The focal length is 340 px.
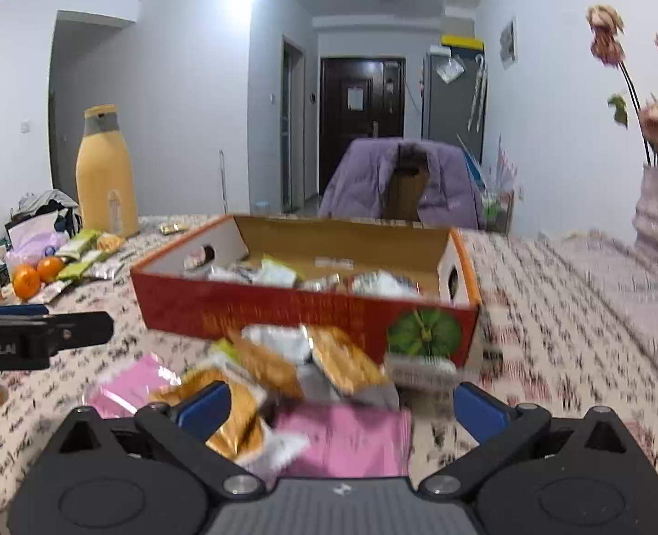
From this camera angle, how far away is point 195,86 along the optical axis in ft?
8.362

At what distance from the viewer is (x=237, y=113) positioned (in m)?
2.597

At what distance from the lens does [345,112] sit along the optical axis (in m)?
4.409

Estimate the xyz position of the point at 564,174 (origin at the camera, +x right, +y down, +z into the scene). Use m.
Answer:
(0.956, -0.412, 1.131)

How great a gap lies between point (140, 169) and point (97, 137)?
2.797m

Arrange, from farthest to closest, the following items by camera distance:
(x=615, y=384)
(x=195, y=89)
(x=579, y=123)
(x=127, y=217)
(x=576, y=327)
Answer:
(x=195, y=89) → (x=579, y=123) → (x=127, y=217) → (x=576, y=327) → (x=615, y=384)

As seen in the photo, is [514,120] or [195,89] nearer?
[514,120]

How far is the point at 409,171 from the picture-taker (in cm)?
121.5

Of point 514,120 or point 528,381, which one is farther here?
point 514,120

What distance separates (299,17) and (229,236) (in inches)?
162.93

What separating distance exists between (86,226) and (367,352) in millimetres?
686

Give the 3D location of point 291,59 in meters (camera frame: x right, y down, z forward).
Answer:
(-0.469, -2.525, 3.561)

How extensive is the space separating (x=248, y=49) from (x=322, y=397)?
297.3 cm

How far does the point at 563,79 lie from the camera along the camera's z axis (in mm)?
1043

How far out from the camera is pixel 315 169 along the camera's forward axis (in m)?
4.704

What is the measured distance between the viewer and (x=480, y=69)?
243.7 cm

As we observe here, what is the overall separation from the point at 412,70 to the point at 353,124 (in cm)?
114.6

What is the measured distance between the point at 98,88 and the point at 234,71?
1.702 meters

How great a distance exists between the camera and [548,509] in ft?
0.122

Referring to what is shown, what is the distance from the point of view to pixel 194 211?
2.973m

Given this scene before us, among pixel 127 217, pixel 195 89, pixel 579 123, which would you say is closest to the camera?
pixel 127 217

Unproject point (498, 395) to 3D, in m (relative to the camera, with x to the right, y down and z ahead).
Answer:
(0.136, 0.100, 0.236)

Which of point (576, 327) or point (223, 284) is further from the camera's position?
point (576, 327)
